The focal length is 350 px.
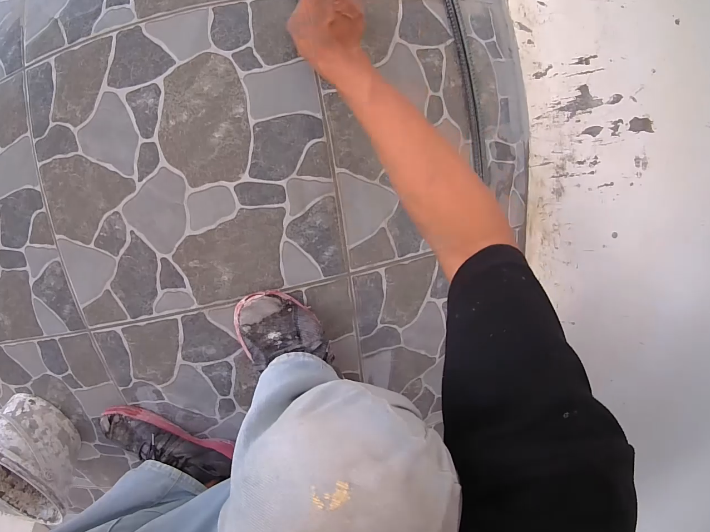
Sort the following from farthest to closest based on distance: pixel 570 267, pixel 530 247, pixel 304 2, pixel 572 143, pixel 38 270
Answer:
pixel 530 247, pixel 570 267, pixel 572 143, pixel 38 270, pixel 304 2

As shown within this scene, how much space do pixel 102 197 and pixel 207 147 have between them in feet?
0.51

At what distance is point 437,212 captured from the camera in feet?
0.95

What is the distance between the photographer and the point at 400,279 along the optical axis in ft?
1.74

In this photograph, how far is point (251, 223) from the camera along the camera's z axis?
42.6 centimetres

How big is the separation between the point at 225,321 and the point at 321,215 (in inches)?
7.90

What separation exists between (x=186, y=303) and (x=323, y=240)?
0.21m

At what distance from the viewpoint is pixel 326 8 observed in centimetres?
29.2

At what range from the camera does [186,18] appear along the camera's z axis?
1.014 feet

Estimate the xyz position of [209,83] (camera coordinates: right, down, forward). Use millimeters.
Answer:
(-172, -224, 350)

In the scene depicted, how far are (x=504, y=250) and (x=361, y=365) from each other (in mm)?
365

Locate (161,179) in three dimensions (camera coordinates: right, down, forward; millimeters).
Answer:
(-239, -107, 369)

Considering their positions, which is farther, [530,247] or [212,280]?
[530,247]

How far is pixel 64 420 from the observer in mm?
405

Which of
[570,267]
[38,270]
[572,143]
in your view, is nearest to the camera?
[38,270]

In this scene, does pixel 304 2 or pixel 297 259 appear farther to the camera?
pixel 297 259

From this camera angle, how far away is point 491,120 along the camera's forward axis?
50.0 cm

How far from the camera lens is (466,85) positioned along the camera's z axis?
457 mm

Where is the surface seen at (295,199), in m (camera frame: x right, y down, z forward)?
(-0.076, -0.086, 0.435)

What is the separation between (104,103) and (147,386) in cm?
42.8

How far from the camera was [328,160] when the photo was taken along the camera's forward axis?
0.43m

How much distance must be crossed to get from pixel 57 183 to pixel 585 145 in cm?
75.5

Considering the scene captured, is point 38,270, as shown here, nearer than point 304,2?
No
